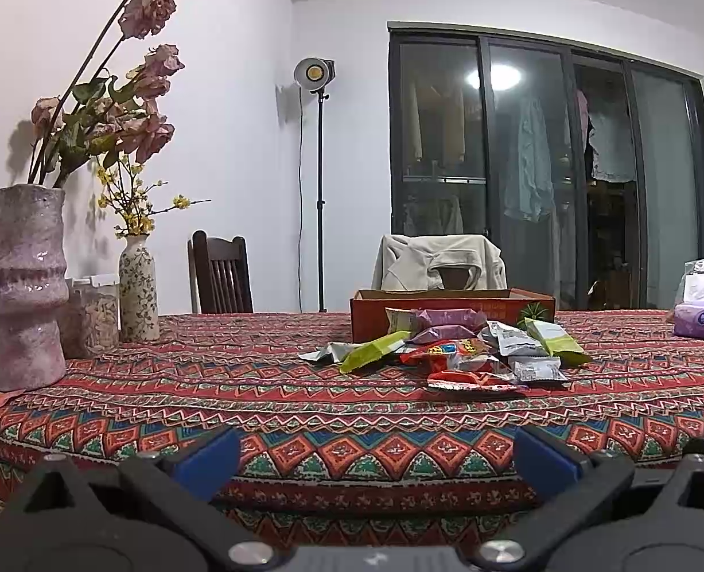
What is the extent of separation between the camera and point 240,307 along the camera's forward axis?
1458 millimetres

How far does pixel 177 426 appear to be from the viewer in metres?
0.32

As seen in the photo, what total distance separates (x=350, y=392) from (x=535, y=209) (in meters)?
2.70

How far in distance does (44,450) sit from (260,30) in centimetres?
198.6

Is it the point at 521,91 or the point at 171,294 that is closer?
the point at 171,294

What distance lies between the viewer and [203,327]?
84.4 centimetres

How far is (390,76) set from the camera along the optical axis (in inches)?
89.70

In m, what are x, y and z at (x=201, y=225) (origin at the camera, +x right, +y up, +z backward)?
(-0.456, 0.187, -1.240)

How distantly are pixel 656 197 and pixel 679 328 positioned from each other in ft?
7.27

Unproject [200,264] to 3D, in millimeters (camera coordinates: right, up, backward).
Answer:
(-428, 67, -1163)

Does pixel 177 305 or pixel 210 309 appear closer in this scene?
pixel 177 305

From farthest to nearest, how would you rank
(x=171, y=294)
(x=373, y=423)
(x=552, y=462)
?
(x=171, y=294), (x=373, y=423), (x=552, y=462)

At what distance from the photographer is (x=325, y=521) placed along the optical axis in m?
0.25

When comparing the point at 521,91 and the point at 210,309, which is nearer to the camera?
the point at 210,309

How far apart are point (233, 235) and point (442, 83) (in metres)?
1.70

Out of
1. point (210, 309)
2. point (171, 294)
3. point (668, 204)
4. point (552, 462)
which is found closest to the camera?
point (552, 462)

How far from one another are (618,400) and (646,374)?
124 mm

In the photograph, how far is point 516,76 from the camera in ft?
7.79

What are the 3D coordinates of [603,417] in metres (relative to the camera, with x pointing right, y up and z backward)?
(0.206, -0.105, -0.297)

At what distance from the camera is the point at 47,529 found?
5.1 cm

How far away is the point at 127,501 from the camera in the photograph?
2.98 inches

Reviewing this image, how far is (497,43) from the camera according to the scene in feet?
7.54

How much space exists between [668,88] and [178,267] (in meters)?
3.20
